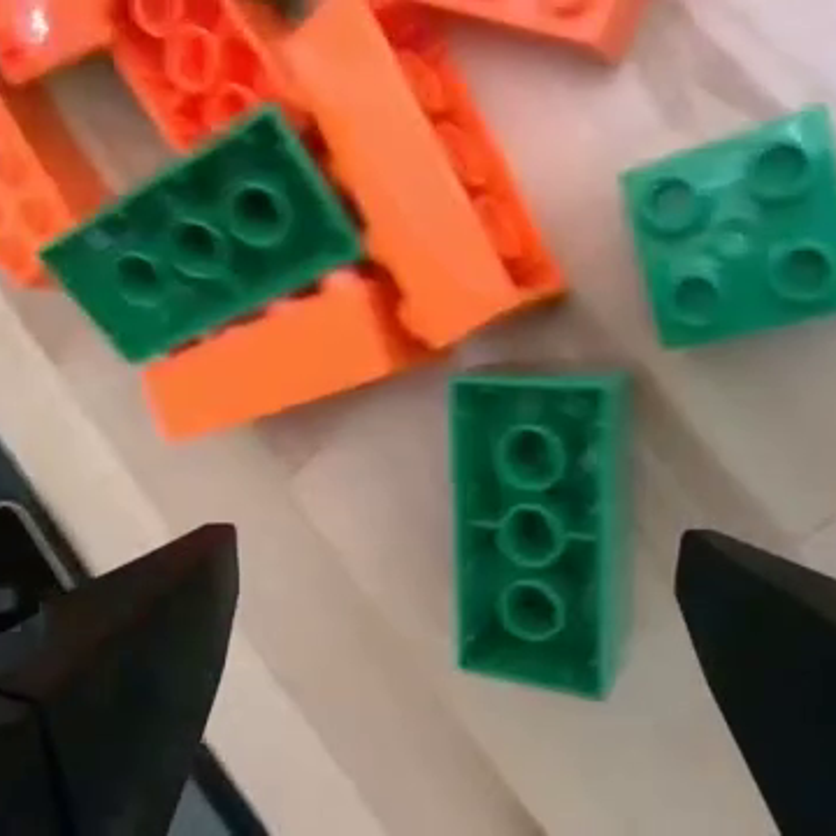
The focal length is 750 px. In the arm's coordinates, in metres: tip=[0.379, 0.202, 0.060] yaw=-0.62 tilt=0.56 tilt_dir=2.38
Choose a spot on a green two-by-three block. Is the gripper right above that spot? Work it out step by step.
Green two-by-three block: at (535, 532)
Going straight down, the gripper lands at: (561, 467)
Gap right in the image: about -0.006 m
Gap up in the image: about -0.016 m
Image right, in the arm's axes = (cos(yaw), sin(yaw)) = (cos(-0.62), sin(-0.62)) = (0.814, -0.581)
Image up, in the arm's axes = (-sin(yaw), cos(yaw)) = (0.581, 0.814)
Move = gap right * image right + gap up * image up = -0.006 * (0.814, -0.581) + (-0.016) * (0.581, 0.814) = (-0.014, -0.010) m
Target = tip + move = (0.379, 0.202) + (-0.014, -0.010) = (0.365, 0.192) m
Length of the move = sqrt((-0.014)^2 + (-0.010)^2) = 0.017 m
Lined up (within 0.02 m)? 0.017 < 0.02, so yes
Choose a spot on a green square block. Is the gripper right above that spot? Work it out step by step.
Green square block: at (741, 226)
Going straight down, the gripper lands at: (561, 467)
Gap right in the image: about 0.026 m
Gap up in the image: about 0.044 m
Image right, in the arm's axes = (cos(yaw), sin(yaw)) = (cos(-0.62), sin(-0.62)) = (0.814, -0.581)
Image up, in the arm's axes = (-sin(yaw), cos(yaw)) = (0.581, 0.814)
Move = gap right * image right + gap up * image up = 0.026 * (0.814, -0.581) + 0.044 * (0.581, 0.814) = (0.047, 0.021) m
Target = tip + move = (0.379, 0.202) + (0.047, 0.021) = (0.426, 0.223) m
Length of the move = sqrt(0.047^2 + 0.021^2) = 0.051 m
Lined up (within 0.02 m)? 0.051 >= 0.02, so no
